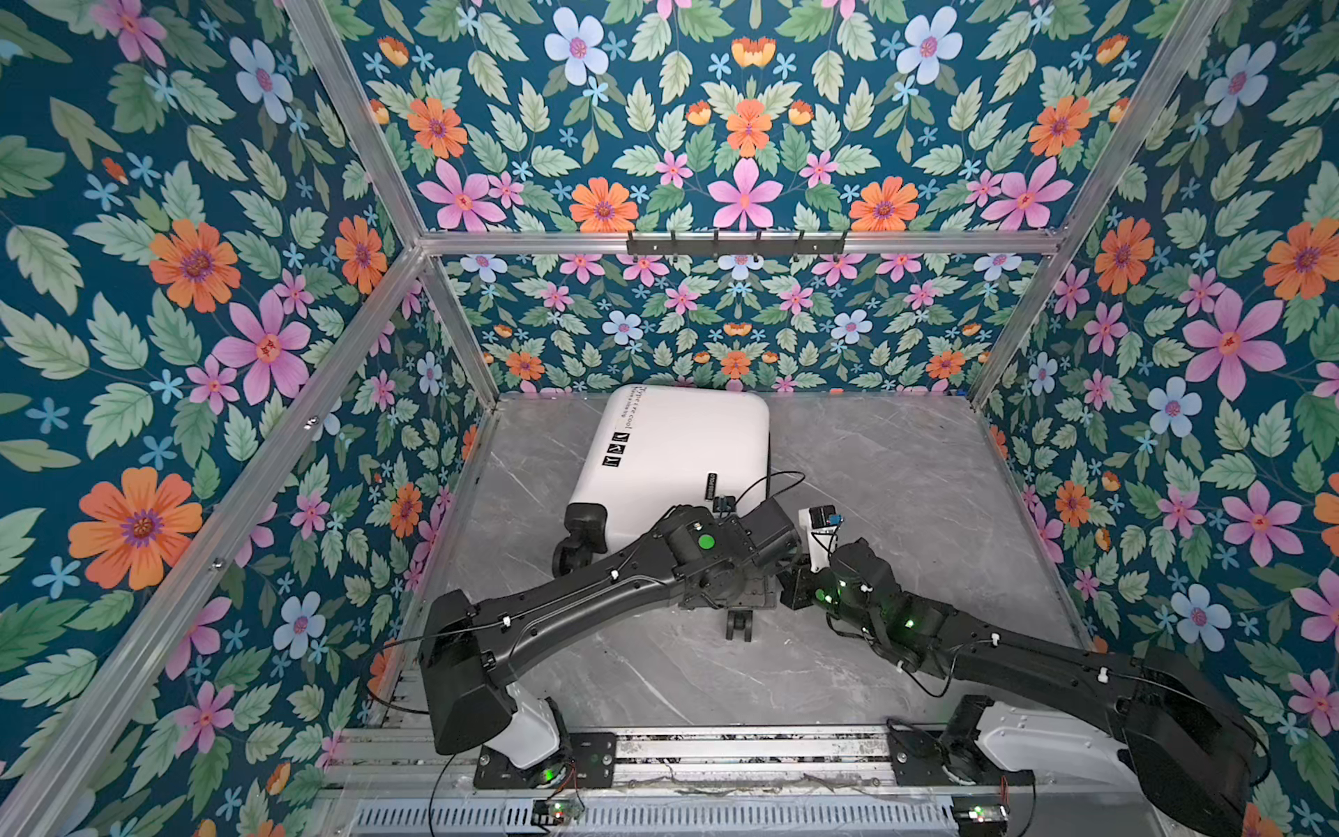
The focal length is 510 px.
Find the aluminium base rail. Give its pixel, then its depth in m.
(790, 762), 0.761 m
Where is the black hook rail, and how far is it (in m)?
(674, 248), 0.935 m
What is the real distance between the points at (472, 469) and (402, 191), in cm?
55.5
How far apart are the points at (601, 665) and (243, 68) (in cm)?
93.3
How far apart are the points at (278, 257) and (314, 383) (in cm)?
16.5
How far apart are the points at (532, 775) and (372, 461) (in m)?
0.562
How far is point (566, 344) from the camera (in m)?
1.141
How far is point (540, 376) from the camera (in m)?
1.219
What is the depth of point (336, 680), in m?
0.773
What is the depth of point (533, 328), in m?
1.110
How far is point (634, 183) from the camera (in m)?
0.878
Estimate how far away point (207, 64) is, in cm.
57.5
